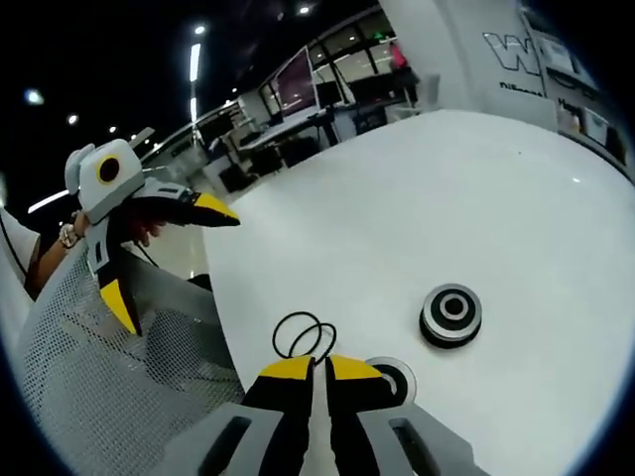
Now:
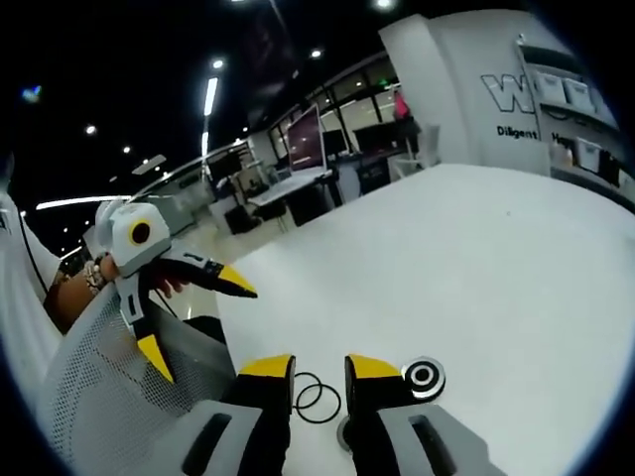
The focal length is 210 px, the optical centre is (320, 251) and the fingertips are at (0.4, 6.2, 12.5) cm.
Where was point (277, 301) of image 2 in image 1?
[269, 240]
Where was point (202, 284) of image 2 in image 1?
[178, 218]
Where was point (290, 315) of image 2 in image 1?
[283, 251]
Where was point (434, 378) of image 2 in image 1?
[470, 312]
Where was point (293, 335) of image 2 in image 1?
[287, 274]
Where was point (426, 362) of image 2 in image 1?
[459, 291]
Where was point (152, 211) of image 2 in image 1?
[122, 145]
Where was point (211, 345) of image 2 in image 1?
[196, 294]
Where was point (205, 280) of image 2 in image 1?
[181, 212]
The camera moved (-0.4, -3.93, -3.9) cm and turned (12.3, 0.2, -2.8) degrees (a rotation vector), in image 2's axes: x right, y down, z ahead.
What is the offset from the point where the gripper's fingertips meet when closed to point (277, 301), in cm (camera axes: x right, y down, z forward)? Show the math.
In image 1: (269, 240)
Lens distortion: too large to triangulate
Estimated depth ≈ 32.8 cm
Right of the camera ≈ -7.0 cm
Down from the camera ≈ 8.2 cm
From the fingertips = (right, down, depth) − fingertips = (-7.0, 8.2, 32.8) − (0.4, 6.2, 12.5) = (-7.4, 2.0, 20.3) cm
Between the fingers? no
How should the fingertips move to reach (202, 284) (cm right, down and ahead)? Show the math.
In image 1: (178, 218)
Lens distortion: too large to triangulate
Estimated depth ≈ 21.3 cm
Right of the camera ≈ -13.5 cm
Down from the camera ≈ 3.8 cm
From the fingertips = (right, down, depth) − fingertips = (-13.5, 3.8, 21.3) − (0.4, 6.2, 12.5) = (-13.9, -2.4, 8.8) cm
Between the fingers? no
